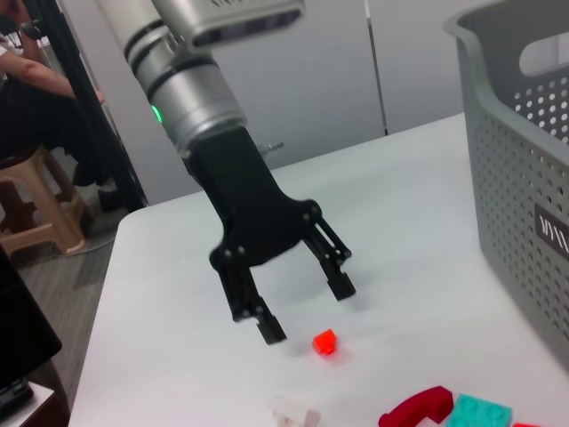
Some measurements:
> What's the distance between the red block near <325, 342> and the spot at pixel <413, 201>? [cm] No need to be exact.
21 centimetres
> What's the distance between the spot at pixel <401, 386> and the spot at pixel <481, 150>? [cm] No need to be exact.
17 centimetres
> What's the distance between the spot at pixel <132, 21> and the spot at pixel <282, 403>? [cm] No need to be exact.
28 centimetres
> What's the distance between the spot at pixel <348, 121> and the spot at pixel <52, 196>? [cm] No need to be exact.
170 centimetres
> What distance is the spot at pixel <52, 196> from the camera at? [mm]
2153 millimetres
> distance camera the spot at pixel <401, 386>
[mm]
361 millimetres
